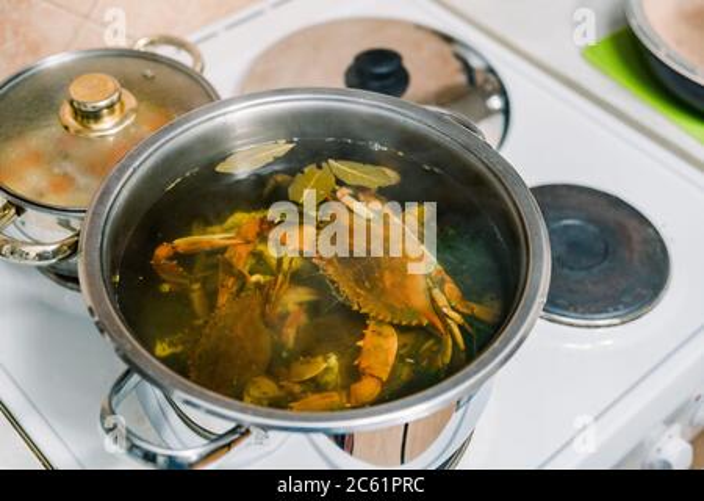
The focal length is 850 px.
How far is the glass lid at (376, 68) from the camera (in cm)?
94.3
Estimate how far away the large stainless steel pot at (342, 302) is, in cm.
63.6
